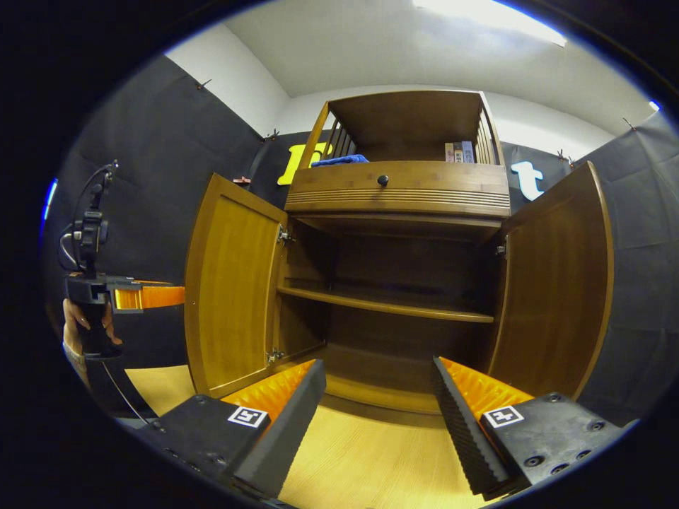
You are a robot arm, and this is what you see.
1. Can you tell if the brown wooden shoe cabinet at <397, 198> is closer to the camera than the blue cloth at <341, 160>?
yes
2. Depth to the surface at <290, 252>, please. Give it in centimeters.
62.9
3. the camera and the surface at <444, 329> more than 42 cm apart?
yes
